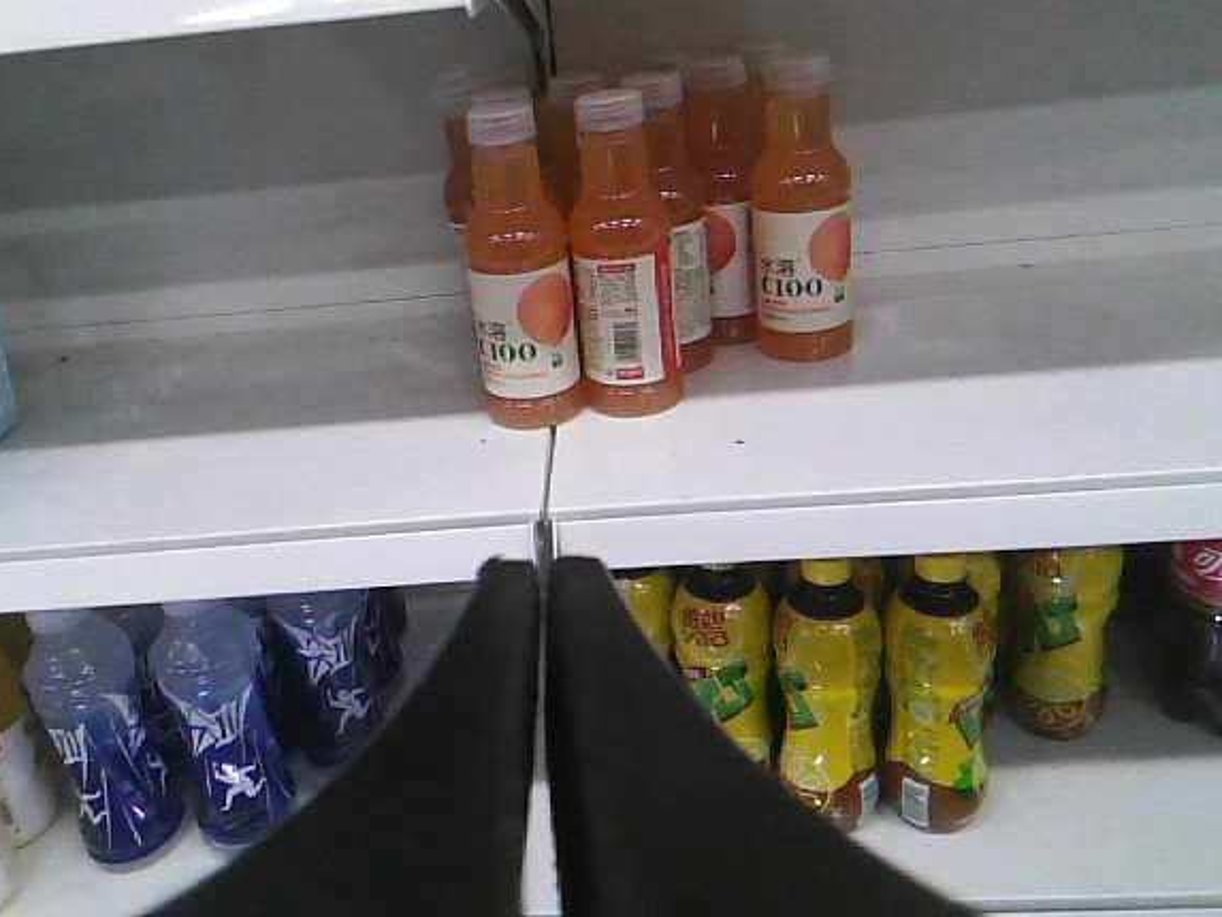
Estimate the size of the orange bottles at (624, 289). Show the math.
Real size: about 19.9 cm
Edges: (607, 88), (635, 415)
Apparent size = sqrt((635 - 607)^2 + (415 - 88)^2) = 328 px
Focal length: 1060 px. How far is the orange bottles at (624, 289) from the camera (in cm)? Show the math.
Depth = focal length * real size / apparent size = 1060 * 19.9 / 328 = 64.3 cm
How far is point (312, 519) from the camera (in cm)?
59.8
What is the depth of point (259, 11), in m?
0.463
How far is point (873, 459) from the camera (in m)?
0.583
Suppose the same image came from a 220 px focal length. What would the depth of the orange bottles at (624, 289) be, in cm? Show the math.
Depth = focal length * real size / apparent size = 220 * 19.9 / 328 = 13.3 cm
